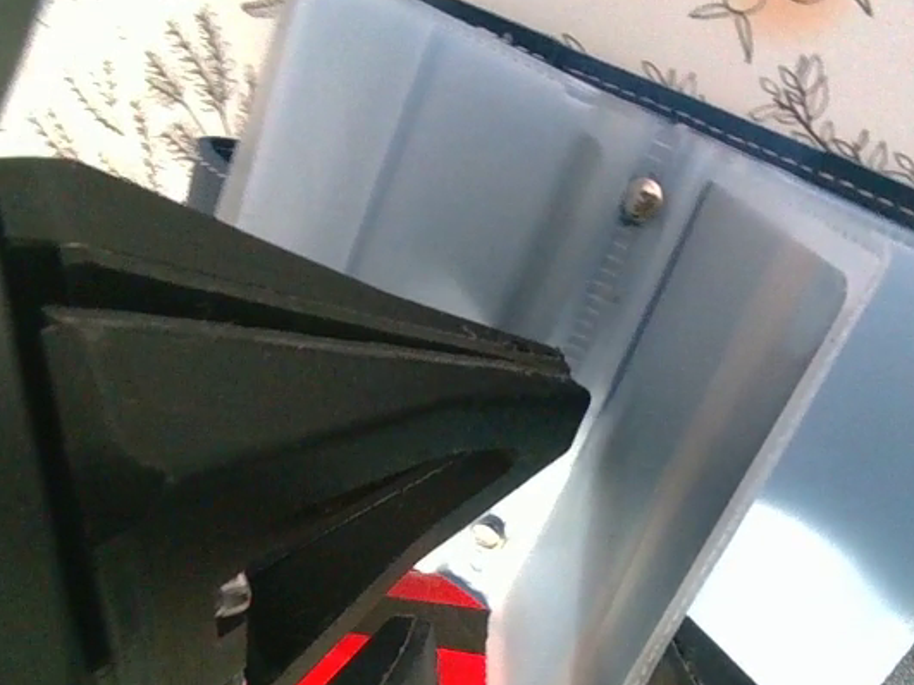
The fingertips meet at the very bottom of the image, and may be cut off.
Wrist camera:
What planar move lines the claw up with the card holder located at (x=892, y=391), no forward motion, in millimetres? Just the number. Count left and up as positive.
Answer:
[-52, 23]
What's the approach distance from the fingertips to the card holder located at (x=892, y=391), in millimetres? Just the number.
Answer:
31
